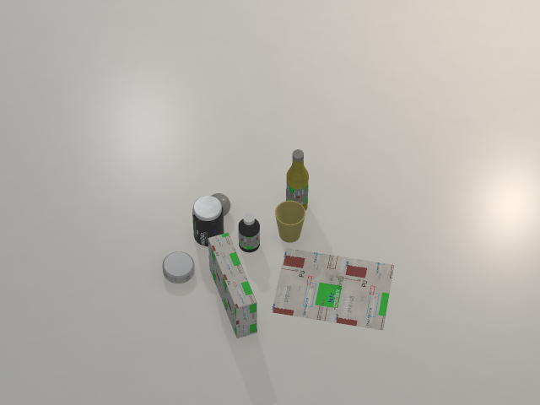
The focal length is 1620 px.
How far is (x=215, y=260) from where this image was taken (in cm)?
420.8

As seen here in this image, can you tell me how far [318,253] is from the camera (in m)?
4.379

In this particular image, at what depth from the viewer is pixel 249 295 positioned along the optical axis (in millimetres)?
4123

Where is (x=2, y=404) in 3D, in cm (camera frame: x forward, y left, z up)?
(410.3, 67.6, -51.2)

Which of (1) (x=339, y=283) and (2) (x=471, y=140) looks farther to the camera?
(2) (x=471, y=140)

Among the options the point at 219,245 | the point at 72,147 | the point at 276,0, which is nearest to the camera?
the point at 219,245

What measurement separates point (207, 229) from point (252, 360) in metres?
0.384

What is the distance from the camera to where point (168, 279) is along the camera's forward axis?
4.318 meters

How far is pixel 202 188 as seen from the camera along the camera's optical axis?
14.791 ft

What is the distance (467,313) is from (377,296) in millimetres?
241

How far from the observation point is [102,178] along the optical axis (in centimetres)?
452.9

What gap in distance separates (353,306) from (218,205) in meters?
0.445

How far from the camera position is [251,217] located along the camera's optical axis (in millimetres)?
4301

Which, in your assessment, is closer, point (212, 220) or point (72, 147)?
point (212, 220)

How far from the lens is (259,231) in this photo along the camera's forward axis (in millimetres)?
4337

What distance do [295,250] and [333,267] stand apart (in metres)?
0.115

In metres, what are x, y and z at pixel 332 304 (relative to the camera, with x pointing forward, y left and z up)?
(4.283, -0.166, -0.269)
